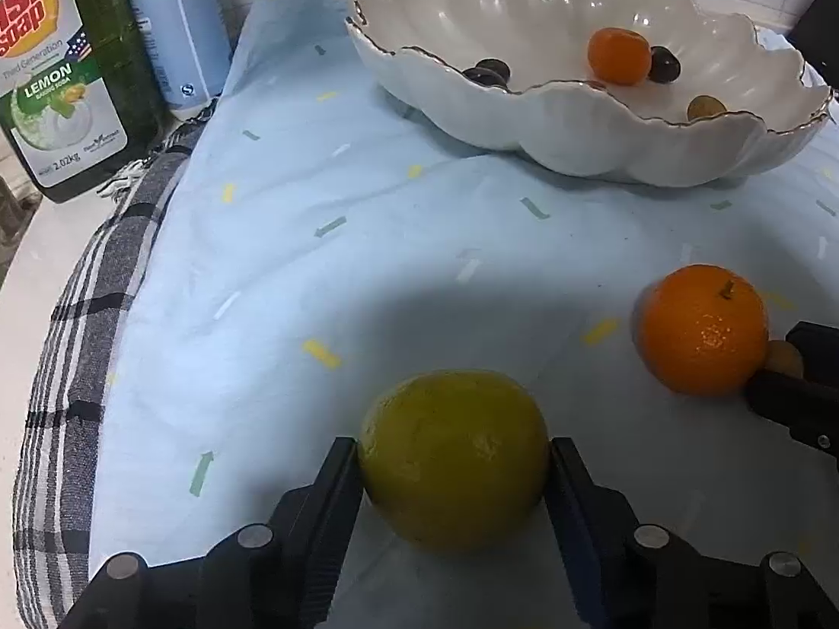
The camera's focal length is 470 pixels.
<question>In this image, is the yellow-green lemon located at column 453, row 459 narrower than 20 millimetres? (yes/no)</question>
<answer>No.</answer>
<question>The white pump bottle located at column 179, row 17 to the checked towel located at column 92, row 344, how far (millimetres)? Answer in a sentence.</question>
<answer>From the white pump bottle located at column 179, row 17 to the checked towel located at column 92, row 344 it is 213 millimetres.</answer>
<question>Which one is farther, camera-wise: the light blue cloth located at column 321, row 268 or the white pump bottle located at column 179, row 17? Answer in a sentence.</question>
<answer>Ranking the light blue cloth located at column 321, row 268 and the white pump bottle located at column 179, row 17 by depth, the farther comes out as the white pump bottle.</answer>
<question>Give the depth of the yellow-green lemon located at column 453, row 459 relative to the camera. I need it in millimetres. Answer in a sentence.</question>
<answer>Relative to the camera, the yellow-green lemon located at column 453, row 459 sits at a depth of 94 millimetres.</answer>
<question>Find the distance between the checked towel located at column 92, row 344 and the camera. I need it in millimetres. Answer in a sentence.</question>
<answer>The checked towel located at column 92, row 344 is at a depth of 161 millimetres.</answer>
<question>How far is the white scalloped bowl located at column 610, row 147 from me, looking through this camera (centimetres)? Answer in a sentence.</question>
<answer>Relative to the camera, the white scalloped bowl located at column 610, row 147 sits at a depth of 16.2 centimetres.</answer>
